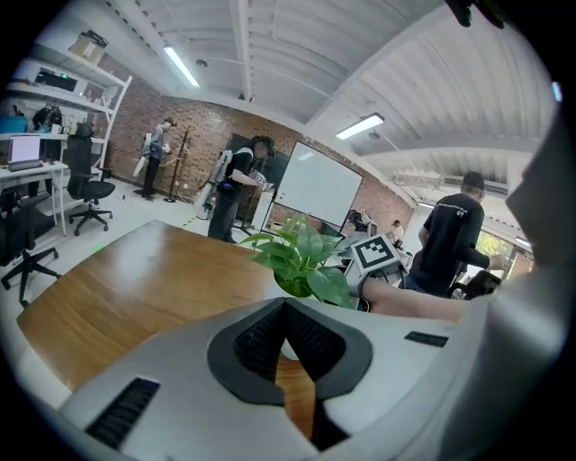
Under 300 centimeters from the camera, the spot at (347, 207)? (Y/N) Y.
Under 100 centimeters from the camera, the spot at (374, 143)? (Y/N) N.
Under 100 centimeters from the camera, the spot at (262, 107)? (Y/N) N.
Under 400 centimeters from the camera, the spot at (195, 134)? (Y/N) Y.
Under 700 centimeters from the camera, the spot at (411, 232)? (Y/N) Y.
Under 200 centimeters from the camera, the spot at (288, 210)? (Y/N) N.
